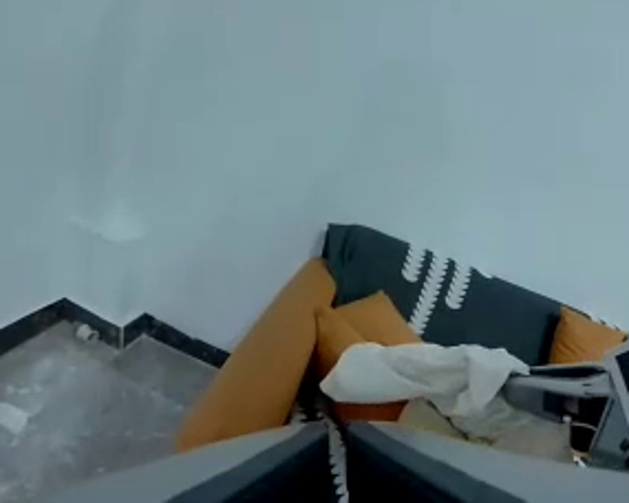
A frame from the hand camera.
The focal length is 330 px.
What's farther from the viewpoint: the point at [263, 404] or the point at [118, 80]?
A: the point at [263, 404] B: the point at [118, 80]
B
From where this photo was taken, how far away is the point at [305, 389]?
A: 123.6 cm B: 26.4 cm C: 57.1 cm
C
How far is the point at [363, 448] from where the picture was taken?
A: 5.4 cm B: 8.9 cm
B
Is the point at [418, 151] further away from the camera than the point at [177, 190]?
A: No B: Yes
A
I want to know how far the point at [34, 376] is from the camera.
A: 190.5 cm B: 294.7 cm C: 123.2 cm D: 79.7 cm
D
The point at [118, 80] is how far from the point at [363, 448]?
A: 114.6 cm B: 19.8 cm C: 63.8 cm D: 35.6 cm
A
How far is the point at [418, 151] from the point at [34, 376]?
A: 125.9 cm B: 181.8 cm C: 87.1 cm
A
